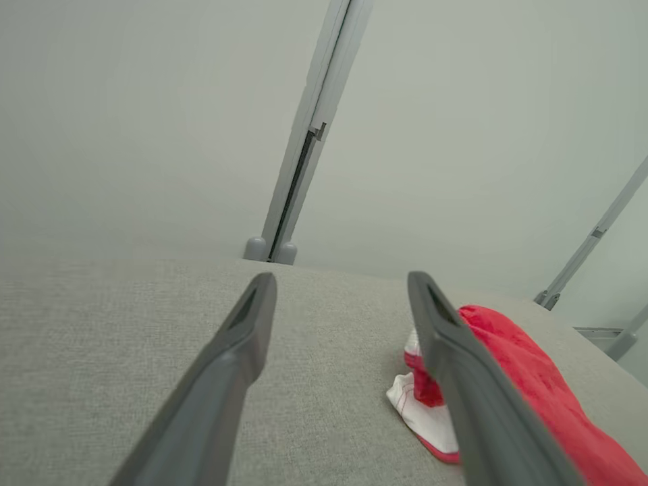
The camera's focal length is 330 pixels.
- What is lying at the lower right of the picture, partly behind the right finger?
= A red and white piece of cloth
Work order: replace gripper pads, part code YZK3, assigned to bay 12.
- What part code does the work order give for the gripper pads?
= YZK3
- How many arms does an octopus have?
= Eight
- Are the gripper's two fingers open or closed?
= The two fingers are open.
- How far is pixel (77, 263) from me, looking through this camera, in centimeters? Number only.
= 29.3
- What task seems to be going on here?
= Handling or folding a piece of fabric
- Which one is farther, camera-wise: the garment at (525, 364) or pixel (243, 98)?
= pixel (243, 98)
